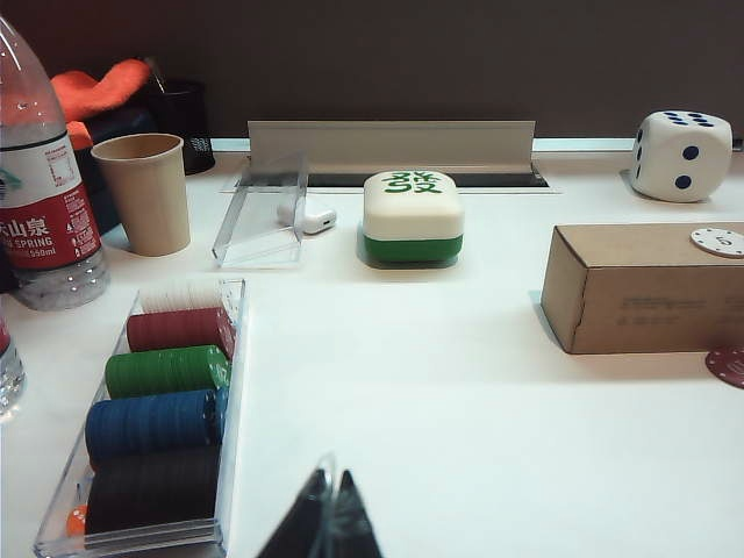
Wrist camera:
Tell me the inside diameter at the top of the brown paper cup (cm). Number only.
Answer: 6
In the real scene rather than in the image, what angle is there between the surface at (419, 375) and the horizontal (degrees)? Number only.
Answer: 0
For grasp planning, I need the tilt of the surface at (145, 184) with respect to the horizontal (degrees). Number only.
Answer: 83
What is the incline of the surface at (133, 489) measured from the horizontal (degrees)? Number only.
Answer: 16
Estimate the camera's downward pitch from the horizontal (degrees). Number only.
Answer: 31
